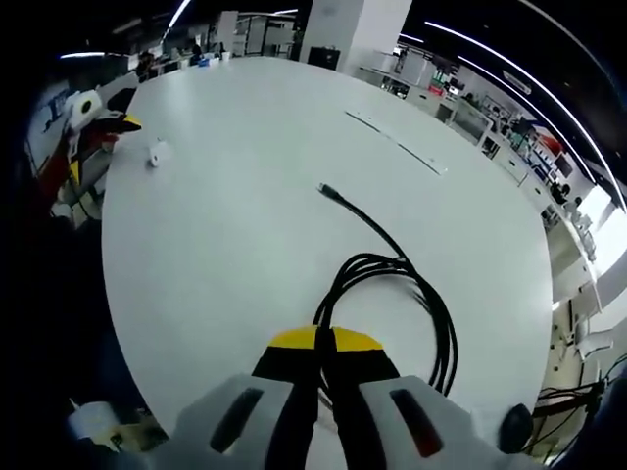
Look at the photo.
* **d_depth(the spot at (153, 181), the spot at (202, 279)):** 5.4 cm
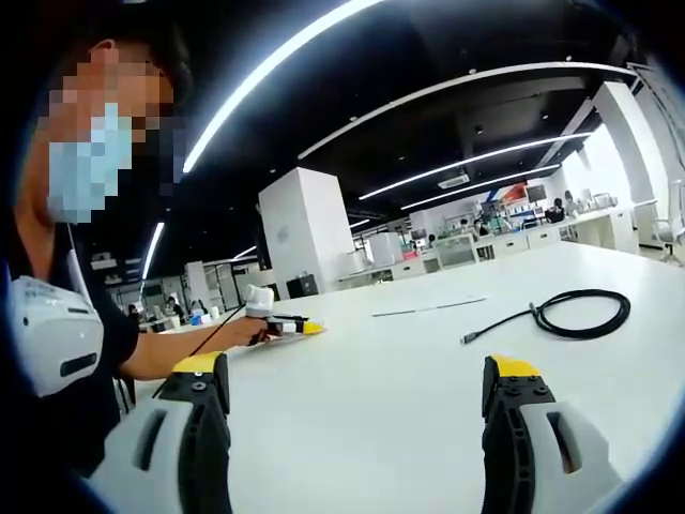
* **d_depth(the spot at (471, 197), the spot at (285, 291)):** 152.7 cm
